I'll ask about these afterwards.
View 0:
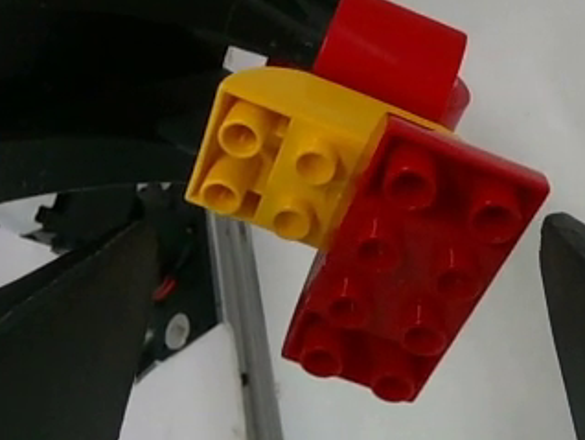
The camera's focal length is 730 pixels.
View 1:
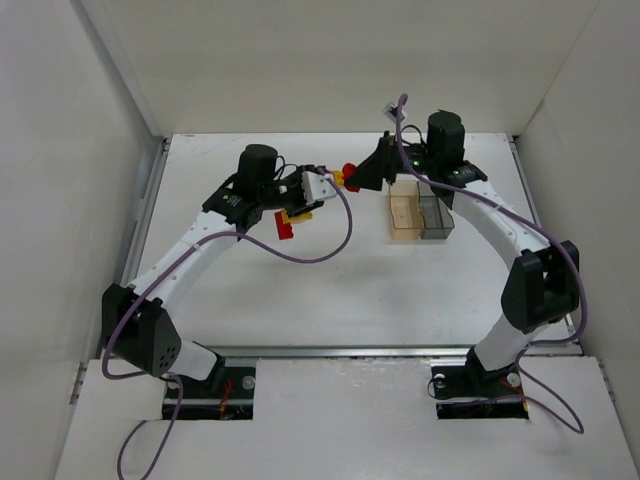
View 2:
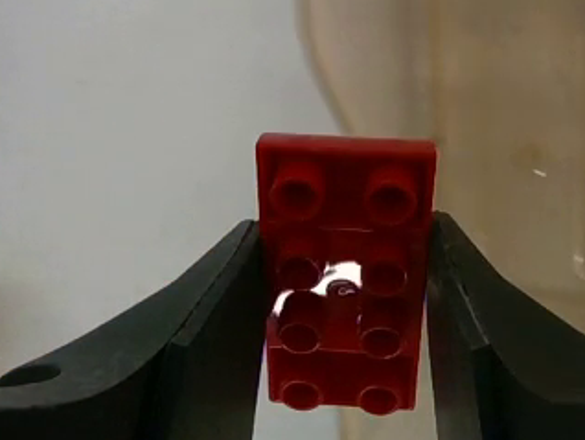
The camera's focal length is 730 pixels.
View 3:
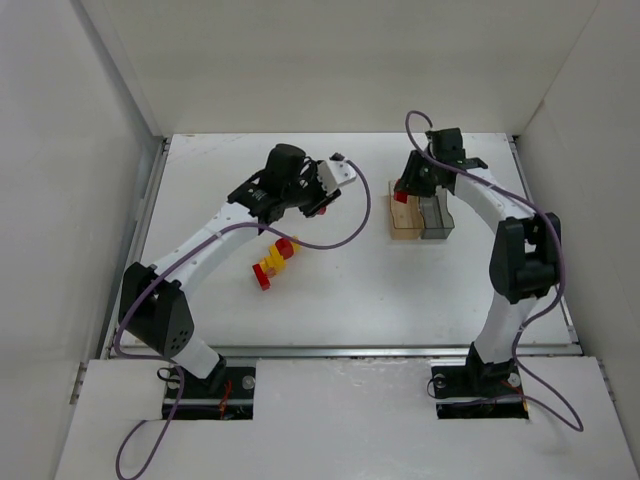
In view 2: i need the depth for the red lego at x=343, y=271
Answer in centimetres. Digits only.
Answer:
13.7
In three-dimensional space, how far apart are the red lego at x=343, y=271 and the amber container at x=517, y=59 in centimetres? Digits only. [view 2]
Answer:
11.4
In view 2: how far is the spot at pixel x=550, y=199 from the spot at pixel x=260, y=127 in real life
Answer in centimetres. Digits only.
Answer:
11.0
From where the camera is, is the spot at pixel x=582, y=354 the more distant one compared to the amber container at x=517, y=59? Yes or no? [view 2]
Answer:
No
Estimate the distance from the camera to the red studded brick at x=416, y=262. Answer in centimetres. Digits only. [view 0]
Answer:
13.9
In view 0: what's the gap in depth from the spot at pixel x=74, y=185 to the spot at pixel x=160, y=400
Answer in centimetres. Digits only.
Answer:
42.1
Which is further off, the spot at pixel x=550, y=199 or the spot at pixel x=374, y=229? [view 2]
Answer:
spot at pixel x=550, y=199
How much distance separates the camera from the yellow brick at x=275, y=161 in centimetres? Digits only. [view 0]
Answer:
14.6
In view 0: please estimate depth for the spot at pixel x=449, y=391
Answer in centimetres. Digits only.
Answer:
44.8
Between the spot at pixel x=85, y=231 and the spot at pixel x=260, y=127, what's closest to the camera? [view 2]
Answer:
spot at pixel x=260, y=127
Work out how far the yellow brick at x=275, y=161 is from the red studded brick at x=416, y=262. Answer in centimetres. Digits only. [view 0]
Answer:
3.4
